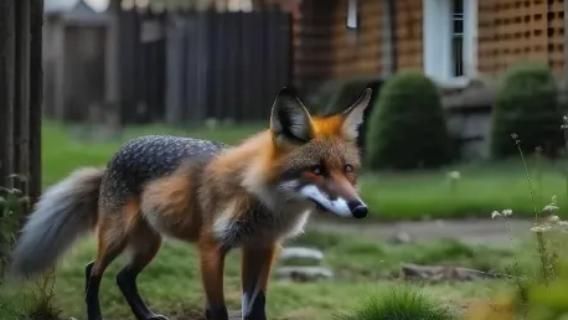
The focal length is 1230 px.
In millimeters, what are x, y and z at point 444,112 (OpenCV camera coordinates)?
(2260, -672, 17282)

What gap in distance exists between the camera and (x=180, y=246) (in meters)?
9.35

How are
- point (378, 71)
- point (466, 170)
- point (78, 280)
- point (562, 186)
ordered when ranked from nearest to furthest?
1. point (78, 280)
2. point (562, 186)
3. point (466, 170)
4. point (378, 71)

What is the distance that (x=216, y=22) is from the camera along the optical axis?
21.8 m

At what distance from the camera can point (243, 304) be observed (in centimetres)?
566

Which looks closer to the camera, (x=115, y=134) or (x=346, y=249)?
(x=346, y=249)

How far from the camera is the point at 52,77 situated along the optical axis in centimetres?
2783

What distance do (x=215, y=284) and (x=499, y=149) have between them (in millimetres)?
10956

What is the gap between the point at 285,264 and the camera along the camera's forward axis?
10.2 metres

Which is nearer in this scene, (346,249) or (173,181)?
(173,181)

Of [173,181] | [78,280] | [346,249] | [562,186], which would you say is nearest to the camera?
[173,181]

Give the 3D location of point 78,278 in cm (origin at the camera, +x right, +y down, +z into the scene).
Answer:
(-134, 78, 807)

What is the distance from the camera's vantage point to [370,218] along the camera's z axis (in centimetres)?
1323

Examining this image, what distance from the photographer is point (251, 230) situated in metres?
5.40

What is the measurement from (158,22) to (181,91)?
142 centimetres

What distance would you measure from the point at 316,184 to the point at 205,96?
16.9 metres

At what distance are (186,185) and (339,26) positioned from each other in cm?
1546

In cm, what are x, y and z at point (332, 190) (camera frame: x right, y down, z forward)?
(20, 12, 501)

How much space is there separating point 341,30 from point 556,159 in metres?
6.03

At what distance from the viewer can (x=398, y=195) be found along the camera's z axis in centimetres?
1446

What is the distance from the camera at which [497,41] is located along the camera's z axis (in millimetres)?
17350

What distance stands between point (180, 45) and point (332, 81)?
310 centimetres

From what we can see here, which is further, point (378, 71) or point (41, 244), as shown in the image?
point (378, 71)
